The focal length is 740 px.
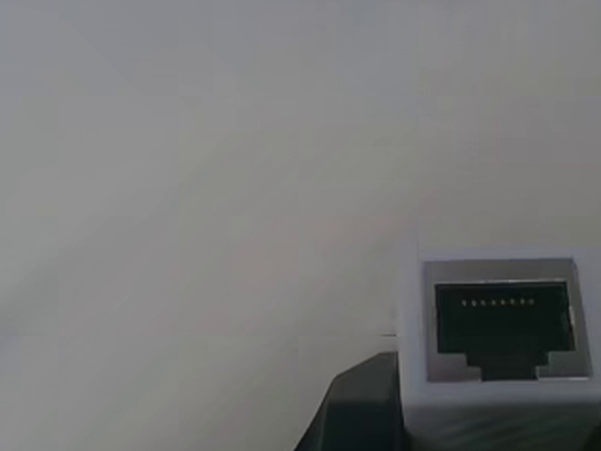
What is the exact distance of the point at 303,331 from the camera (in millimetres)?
110

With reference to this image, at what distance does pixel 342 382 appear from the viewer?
0.267 ft

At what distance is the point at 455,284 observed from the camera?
0.250ft

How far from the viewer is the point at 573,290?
0.07m

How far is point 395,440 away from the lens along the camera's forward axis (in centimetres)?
7.0

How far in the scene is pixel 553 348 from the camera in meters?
0.07

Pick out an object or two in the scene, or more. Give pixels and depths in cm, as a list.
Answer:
- coupler [498,348]: 7.1 cm

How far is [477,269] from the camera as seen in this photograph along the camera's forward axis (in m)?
0.08
